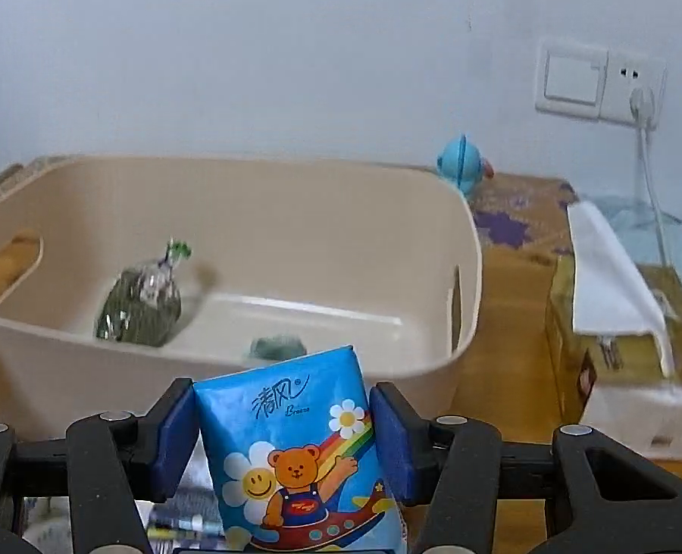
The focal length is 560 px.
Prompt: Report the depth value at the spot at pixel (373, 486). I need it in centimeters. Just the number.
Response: 12.7

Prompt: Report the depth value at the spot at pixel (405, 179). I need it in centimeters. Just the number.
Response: 37.2

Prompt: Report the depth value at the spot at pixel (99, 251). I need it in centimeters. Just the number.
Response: 42.5

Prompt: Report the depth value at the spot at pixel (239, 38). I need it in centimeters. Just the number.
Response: 63.4

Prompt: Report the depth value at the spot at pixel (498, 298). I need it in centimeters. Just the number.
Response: 46.1

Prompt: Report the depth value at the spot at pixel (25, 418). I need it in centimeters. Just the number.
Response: 26.6

